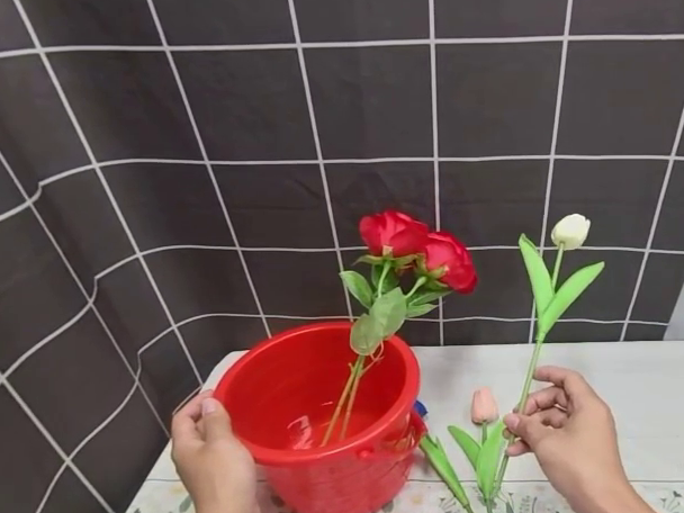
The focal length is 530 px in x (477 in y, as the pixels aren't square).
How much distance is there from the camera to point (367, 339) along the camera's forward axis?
1.735ft

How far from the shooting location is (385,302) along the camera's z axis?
1.755 feet

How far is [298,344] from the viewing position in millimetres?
559

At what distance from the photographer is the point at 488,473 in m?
0.511

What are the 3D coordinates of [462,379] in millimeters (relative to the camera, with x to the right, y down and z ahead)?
(156, 180, 670)

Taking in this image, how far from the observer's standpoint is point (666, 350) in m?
0.626

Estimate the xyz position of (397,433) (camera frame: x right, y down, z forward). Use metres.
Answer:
(0.052, 0.188, 0.492)

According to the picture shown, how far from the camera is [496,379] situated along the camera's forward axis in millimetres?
661

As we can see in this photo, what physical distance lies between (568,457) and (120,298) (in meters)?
0.540

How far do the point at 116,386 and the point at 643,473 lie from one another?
1.915 feet

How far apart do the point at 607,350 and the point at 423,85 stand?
44.1cm

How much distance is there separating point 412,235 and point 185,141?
264 millimetres

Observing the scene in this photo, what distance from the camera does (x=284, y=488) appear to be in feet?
1.704

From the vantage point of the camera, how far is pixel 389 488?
0.521m

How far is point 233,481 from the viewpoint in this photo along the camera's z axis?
411 millimetres

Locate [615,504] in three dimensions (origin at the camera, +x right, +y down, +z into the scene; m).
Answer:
(0.181, 0.184, 0.316)

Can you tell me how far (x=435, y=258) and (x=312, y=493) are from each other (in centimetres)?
29.4
